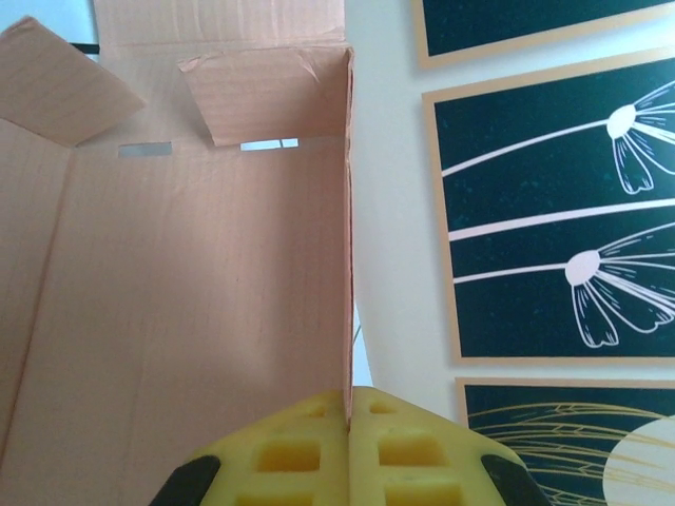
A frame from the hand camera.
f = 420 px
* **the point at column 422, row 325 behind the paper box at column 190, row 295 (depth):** 39 centimetres
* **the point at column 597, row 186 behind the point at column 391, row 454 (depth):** 34 centimetres
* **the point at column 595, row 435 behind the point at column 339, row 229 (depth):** 39 centimetres
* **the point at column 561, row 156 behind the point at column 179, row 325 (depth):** 28 centimetres
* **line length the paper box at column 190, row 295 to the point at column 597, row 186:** 42 centimetres
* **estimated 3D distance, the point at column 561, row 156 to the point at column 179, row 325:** 40 centimetres
